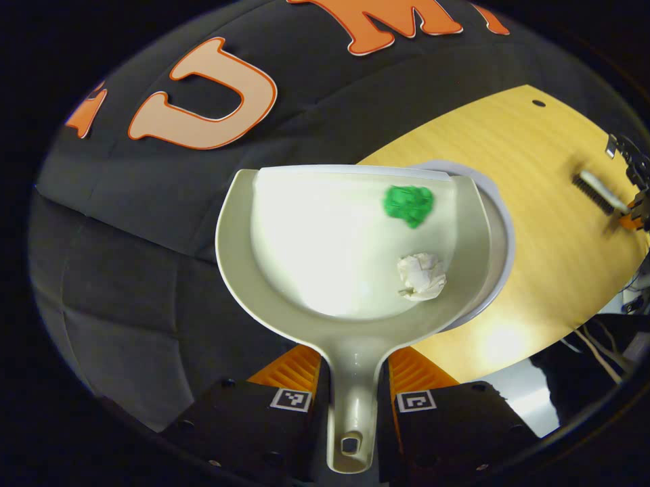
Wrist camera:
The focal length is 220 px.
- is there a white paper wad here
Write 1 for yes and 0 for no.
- 1
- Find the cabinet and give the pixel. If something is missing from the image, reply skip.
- skip
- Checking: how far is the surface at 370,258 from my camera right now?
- 14.7 centimetres or so.
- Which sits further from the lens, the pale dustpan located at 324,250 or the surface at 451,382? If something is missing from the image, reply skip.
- The pale dustpan located at 324,250 is more distant.
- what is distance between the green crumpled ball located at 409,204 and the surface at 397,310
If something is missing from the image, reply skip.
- Around 8.5 centimetres.
